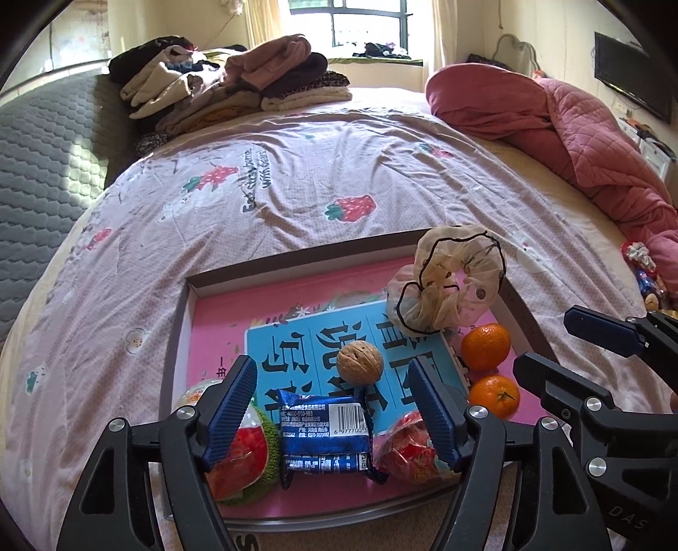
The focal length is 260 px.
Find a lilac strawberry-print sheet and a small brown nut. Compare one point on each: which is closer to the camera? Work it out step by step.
Lilac strawberry-print sheet: at (267, 184), depth ≈ 38.9 cm
Small brown nut: at (359, 360), depth ≈ 17.1 cm
Comparison: 17.1 < 38.9
Closer: small brown nut
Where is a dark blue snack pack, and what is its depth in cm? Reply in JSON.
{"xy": [326, 433], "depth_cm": 13.8}
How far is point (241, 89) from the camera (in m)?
0.817
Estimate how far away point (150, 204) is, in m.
0.400
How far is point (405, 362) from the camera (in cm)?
19.6
